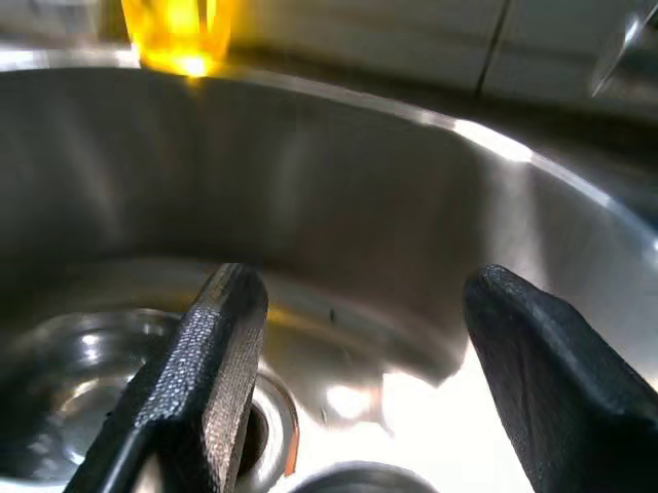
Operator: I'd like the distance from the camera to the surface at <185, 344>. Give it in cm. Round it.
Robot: 7 centimeters
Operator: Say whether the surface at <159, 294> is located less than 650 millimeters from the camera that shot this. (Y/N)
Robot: Y
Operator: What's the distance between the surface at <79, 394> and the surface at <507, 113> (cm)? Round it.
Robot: 36 centimeters
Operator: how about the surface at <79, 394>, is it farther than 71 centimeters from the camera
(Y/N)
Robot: N
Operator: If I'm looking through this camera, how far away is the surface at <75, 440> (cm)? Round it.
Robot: 29 centimeters
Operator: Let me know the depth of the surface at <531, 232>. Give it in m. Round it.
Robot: 0.24 meters
